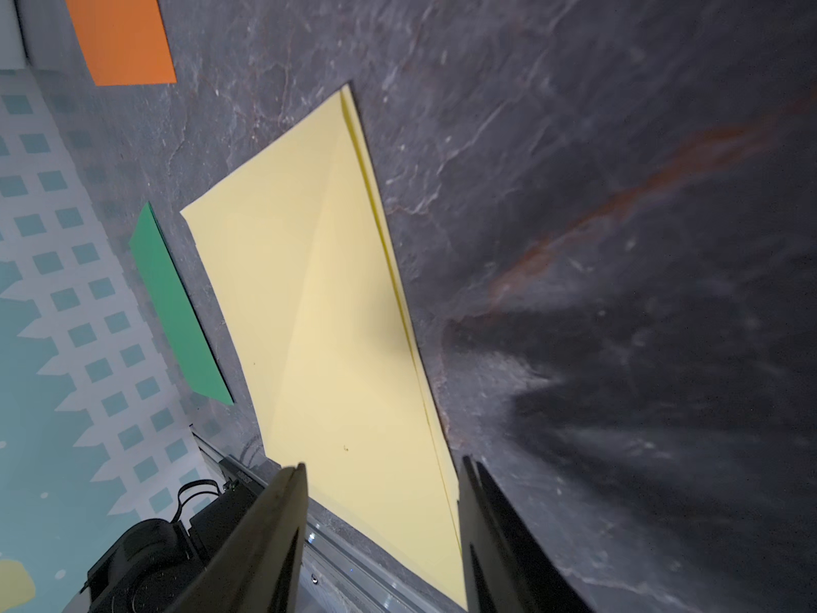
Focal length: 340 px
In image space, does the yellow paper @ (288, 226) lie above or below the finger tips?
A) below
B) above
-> B)
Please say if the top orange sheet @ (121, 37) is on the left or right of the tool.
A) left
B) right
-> A)
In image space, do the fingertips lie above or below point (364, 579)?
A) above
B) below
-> A)
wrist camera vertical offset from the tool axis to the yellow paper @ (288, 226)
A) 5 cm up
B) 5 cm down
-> A)
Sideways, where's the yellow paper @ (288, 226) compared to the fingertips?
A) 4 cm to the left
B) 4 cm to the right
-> A)
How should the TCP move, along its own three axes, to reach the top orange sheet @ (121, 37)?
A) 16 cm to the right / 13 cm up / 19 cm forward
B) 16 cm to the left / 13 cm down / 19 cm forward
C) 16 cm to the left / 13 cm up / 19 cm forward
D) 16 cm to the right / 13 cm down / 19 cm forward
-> C)
